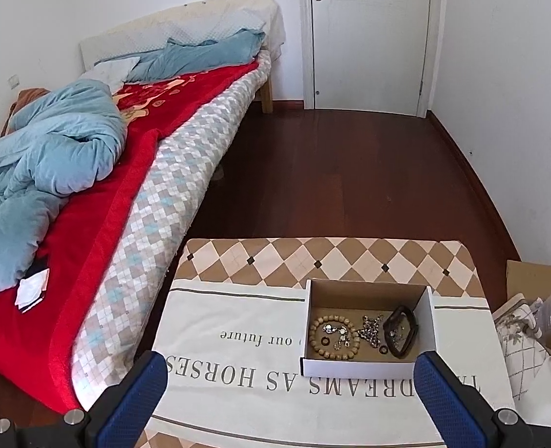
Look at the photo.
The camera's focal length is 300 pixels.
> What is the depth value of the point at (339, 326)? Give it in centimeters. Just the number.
42.5
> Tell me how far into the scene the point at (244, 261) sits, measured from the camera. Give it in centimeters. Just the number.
54.1
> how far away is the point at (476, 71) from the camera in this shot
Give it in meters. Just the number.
1.207
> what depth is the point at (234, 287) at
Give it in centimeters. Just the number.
50.1
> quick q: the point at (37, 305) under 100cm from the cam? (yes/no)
Yes
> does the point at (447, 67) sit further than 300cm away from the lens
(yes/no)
No
